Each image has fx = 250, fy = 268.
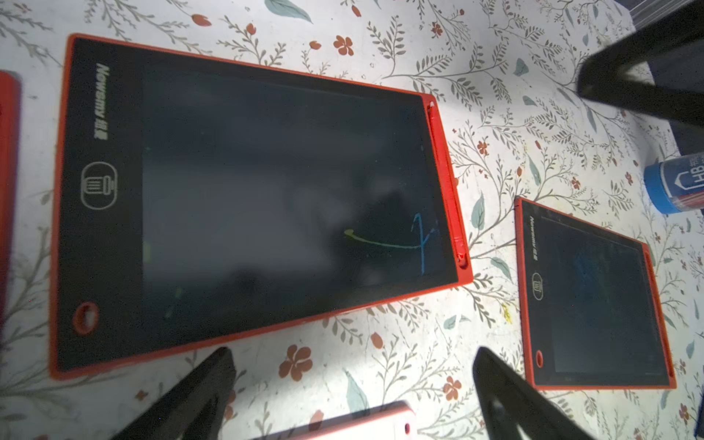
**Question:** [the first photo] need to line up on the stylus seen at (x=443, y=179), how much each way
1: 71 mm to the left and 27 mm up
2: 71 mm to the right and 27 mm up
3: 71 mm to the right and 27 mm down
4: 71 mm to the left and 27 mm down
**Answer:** 2

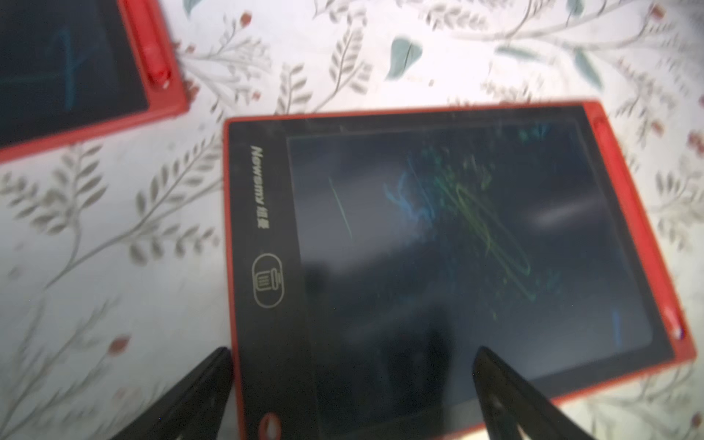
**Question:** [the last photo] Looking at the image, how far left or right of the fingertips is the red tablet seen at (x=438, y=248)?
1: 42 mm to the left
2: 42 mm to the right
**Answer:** 2

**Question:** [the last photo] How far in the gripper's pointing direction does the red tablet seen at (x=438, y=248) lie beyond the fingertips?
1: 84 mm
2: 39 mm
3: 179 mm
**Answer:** 2

